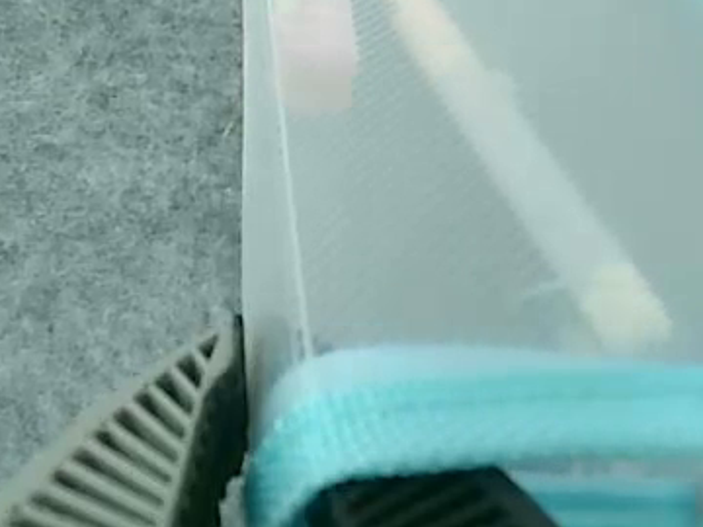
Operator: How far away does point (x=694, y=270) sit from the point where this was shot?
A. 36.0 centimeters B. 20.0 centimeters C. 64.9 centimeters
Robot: B
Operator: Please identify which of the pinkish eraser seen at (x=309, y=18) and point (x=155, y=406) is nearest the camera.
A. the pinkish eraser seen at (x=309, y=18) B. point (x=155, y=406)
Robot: B
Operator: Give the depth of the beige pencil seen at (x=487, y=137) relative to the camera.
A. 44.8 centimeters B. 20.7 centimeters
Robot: B
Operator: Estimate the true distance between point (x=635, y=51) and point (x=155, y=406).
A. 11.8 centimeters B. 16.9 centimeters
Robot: B
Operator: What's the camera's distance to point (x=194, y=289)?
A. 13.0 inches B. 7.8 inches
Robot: B
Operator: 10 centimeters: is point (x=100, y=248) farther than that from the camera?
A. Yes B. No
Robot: A
